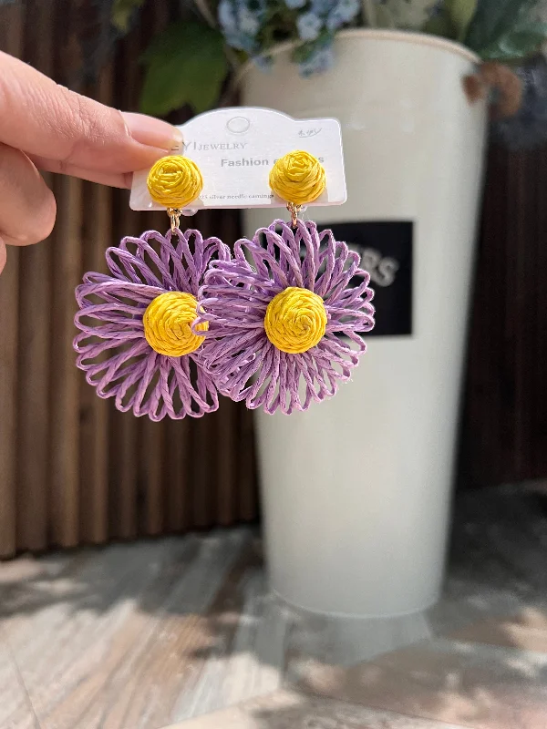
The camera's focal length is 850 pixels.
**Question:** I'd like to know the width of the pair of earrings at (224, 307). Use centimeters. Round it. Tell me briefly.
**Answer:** It's about 9 centimetres across.

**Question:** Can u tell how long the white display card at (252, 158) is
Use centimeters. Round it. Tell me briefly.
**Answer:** That's around 7 centimetres.

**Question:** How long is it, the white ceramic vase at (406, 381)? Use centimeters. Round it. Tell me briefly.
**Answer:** It comes to about 32 centimetres.

